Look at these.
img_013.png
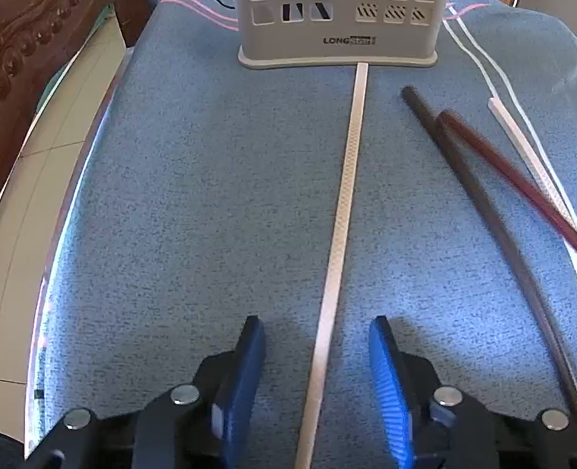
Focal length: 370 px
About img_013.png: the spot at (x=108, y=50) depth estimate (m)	1.054
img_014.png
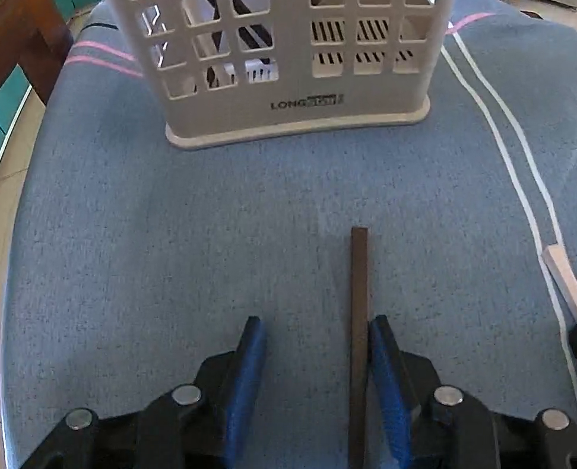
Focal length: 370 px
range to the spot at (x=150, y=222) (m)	0.150
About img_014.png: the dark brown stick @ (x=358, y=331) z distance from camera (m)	0.121
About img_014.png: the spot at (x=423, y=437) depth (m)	0.067
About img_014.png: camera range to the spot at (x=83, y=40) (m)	0.170
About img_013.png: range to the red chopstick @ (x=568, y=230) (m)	0.135
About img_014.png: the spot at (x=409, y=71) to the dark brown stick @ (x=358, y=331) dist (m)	0.109
